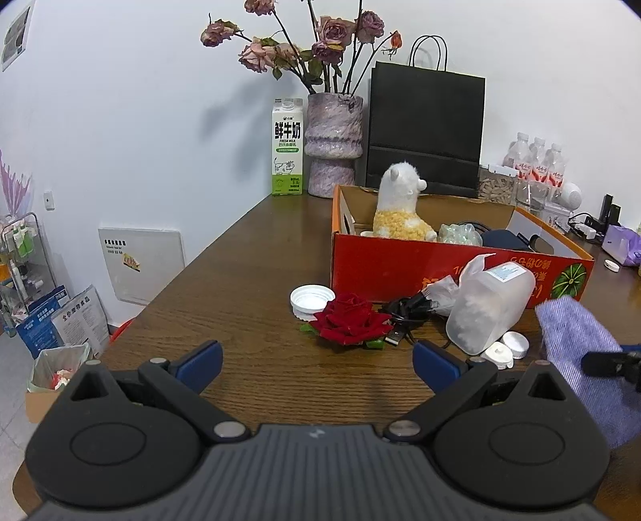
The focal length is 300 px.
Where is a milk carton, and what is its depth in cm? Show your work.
Position in the image: (288, 109)
Opposite edges: (272, 146), (303, 146)
Size in the image = 303 - 272 = 31 px
Physical size: about 7.0 cm
Distance = focal length * physical size / size in the image = 300 * 7.0 / 31 = 67.7 cm
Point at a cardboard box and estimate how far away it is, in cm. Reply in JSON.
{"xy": [381, 270], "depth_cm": 27.4}
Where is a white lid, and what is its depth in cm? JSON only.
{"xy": [515, 340], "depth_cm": 22.4}
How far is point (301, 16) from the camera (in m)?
0.57
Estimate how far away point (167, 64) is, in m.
0.66
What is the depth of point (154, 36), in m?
0.62
